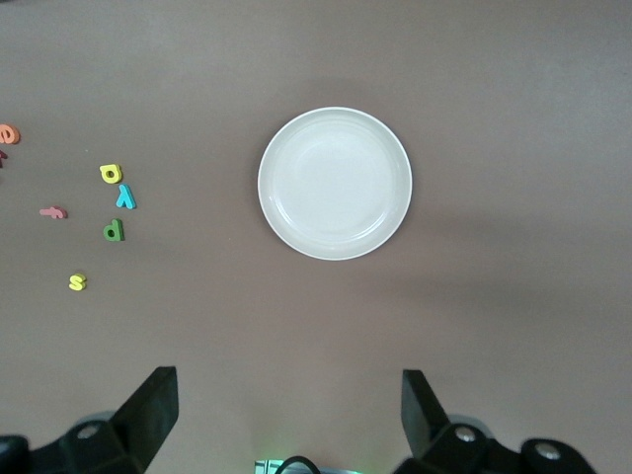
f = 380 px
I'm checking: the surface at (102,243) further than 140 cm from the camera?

No.

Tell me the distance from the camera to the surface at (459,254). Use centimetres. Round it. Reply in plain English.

Around 54 cm.

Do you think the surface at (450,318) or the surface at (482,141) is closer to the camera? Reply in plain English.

The surface at (482,141) is nearer.

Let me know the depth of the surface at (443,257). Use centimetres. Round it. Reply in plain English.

It's roughly 54 cm from the lens.

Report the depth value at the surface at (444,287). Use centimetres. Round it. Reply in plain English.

The surface at (444,287) sits about 56 cm away.

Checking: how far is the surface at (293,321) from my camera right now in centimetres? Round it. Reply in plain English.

Close to 59 cm.

